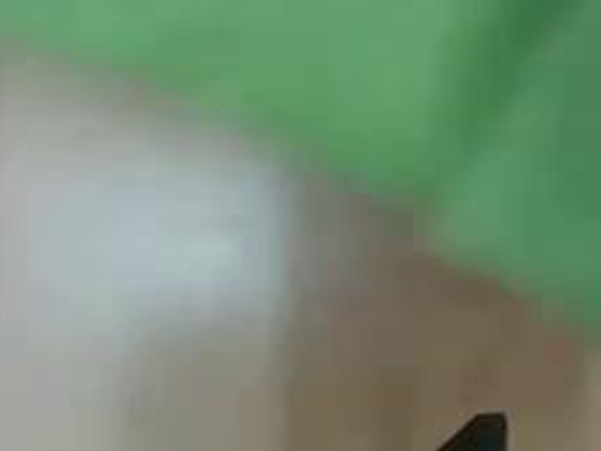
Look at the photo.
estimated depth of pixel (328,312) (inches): 5
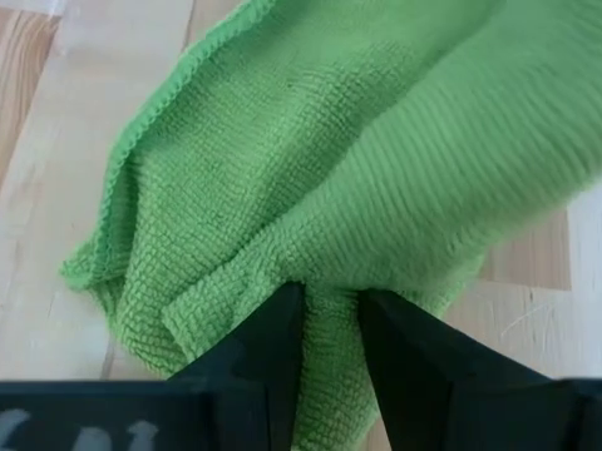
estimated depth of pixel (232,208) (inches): 4
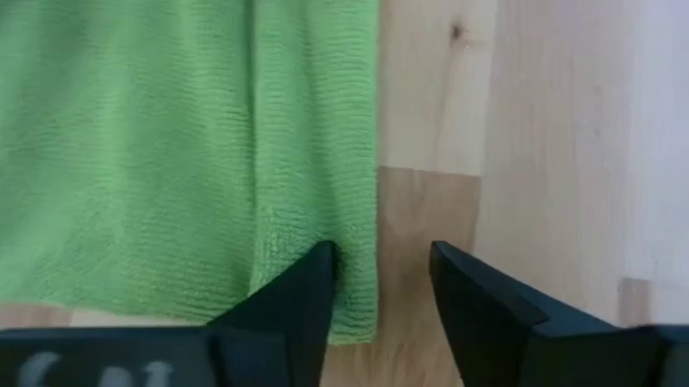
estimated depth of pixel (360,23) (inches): 5
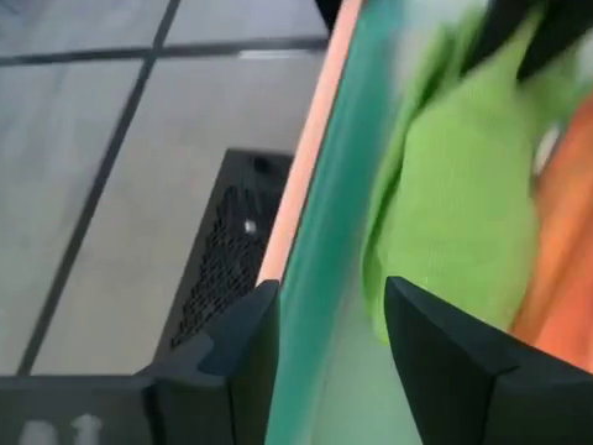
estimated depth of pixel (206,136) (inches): 58
